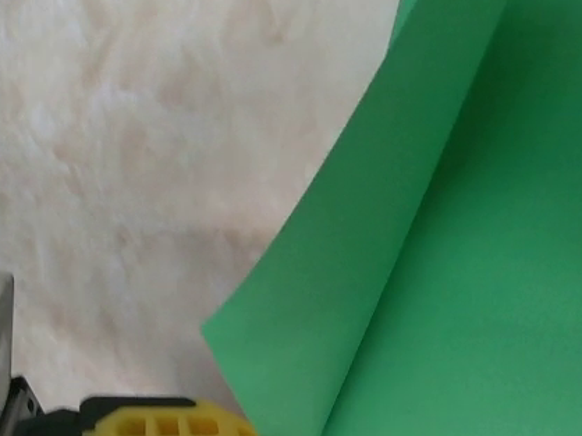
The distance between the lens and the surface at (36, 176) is 0.370 metres.
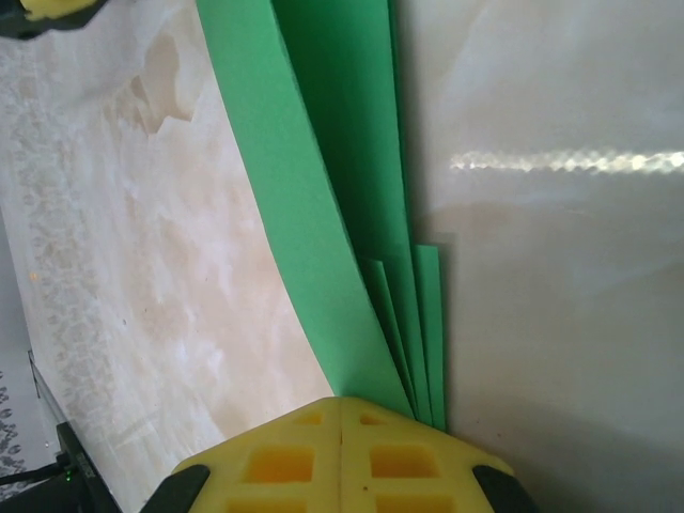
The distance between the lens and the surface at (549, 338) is 0.060 metres.
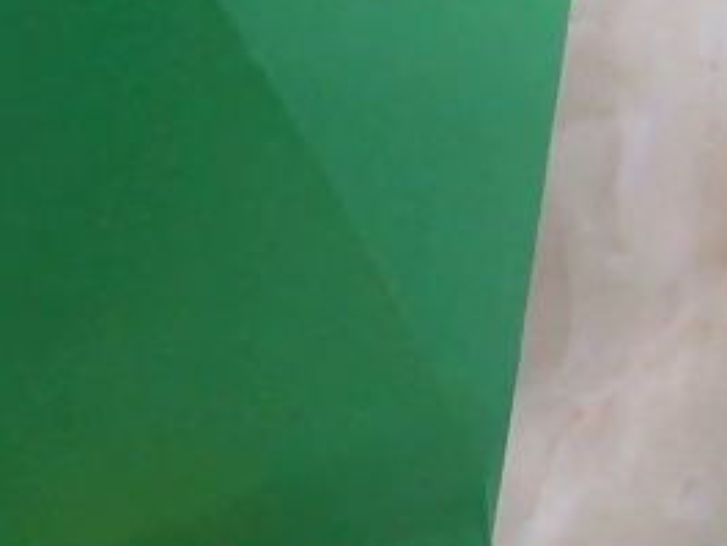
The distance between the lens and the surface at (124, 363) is 0.084 metres.
